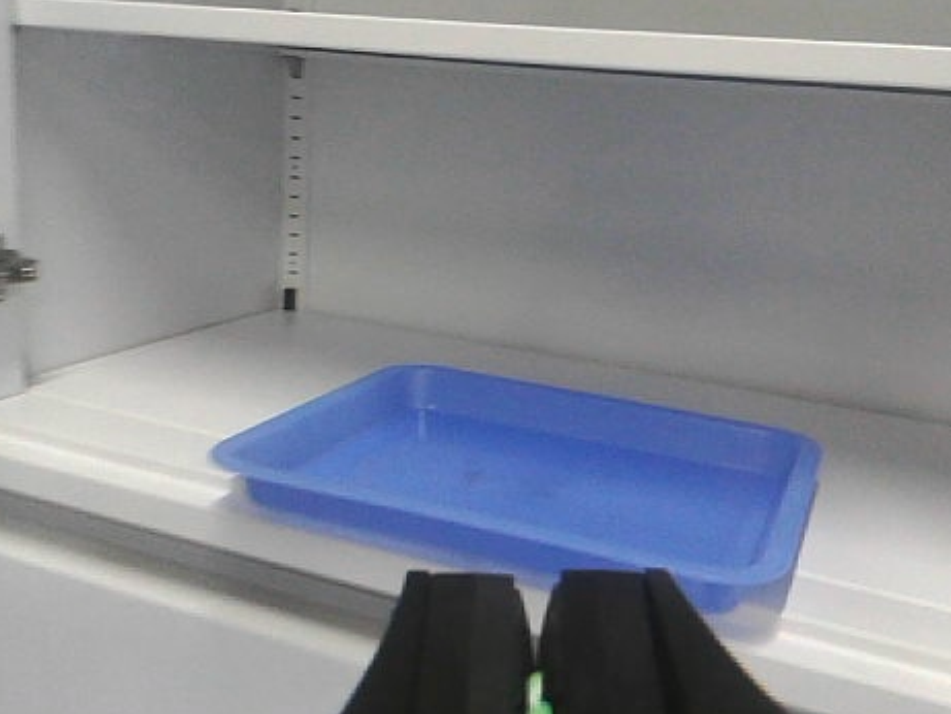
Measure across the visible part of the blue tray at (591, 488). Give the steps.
Real size ≈ 33.1 cm
Edges: (261, 423), (804, 531)
Size in the image = √((804 − 261)² + (531 − 423)²) = 554 px
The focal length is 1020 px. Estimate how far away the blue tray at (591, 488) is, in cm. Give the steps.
Distance = focal length × real size ÷ size in the image = 1020 × 33.1 ÷ 554 = 60.9 cm
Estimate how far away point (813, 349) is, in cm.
88.5
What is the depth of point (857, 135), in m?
0.836
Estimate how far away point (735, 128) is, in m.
0.872
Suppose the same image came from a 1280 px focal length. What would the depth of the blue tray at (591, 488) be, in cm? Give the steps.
Distance = focal length × real size ÷ size in the image = 1280 × 33.1 ÷ 554 = 76.5 cm
